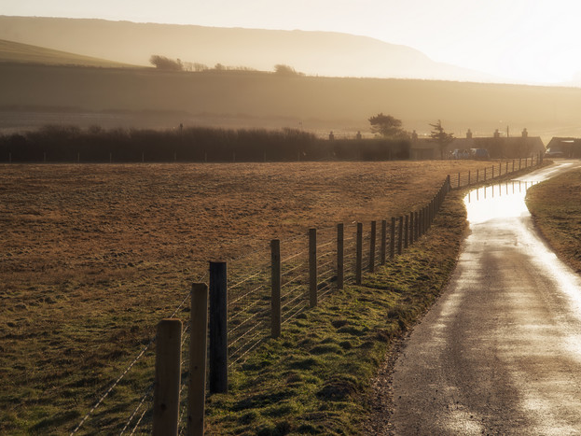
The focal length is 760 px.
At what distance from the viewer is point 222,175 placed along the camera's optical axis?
6910 centimetres

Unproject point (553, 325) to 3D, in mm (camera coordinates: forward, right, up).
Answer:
(14851, 5186, -2115)

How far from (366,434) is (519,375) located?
3548 millimetres

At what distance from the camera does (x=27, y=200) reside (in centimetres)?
4826

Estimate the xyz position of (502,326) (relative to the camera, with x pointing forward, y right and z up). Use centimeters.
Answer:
(1473, 414, -211)

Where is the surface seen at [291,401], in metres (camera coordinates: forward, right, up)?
(9.27, 0.01, -2.25)

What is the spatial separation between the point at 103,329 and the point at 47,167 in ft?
196

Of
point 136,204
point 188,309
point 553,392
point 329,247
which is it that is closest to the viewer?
point 553,392

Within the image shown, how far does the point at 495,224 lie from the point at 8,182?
36661 mm

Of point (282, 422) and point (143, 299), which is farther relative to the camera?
point (143, 299)

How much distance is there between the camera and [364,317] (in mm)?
14659

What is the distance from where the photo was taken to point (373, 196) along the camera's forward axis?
55.8m

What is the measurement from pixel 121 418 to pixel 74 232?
2871cm

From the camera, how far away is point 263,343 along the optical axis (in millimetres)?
12508

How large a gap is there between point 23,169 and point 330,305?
194 feet

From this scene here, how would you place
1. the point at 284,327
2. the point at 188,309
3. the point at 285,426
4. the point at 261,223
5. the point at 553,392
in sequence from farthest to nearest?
the point at 261,223 > the point at 188,309 > the point at 284,327 > the point at 553,392 > the point at 285,426

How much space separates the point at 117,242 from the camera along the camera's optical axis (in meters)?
33.4

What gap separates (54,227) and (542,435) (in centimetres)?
3342

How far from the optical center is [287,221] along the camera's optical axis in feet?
132

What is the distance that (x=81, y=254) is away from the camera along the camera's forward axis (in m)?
30.0

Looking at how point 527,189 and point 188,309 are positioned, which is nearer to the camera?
point 188,309

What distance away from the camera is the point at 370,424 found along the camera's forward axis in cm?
874

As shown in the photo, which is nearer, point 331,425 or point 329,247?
point 331,425
